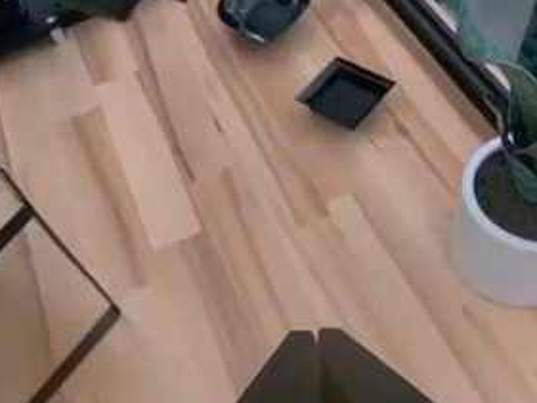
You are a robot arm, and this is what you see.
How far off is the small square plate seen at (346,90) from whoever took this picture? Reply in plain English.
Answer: The camera sees the small square plate seen at (346,90) at a depth of 53.9 centimetres.
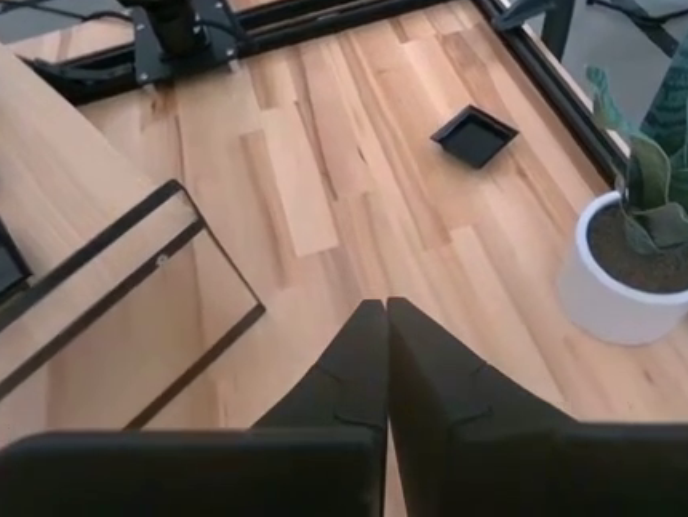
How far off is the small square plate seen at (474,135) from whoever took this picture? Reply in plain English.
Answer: The camera sees the small square plate seen at (474,135) at a depth of 52.1 centimetres.
